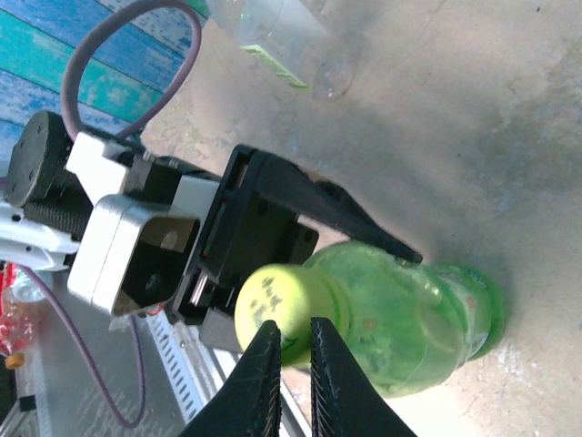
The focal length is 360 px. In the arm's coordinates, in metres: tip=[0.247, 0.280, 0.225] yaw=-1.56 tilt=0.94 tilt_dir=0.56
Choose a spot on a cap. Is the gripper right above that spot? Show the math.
Cap: at (274, 309)
Going straight down, the gripper lands at: (296, 338)
Error right in the picture ≈ -0.007 m
Error up in the picture ≈ 0.007 m
Picture right, in the arm's axes = (cos(yaw), sin(yaw)) = (cos(-1.56), sin(-1.56)) = (0.011, -1.000)
Picture up, in the arm's axes = (-sin(yaw), cos(yaw)) = (1.000, 0.011)
Move = error right × picture right + error up × picture up = -0.007 × (0.011, -1.000) + 0.007 × (1.000, 0.011) = (0.007, 0.007) m
Goal = tip + move = (0.247, 0.280) + (0.007, 0.007) = (0.254, 0.287) m
Distance to move = √(0.007² + 0.007²) = 0.010 m
Lined up (within 0.02 m)? 0.010 < 0.02, so yes
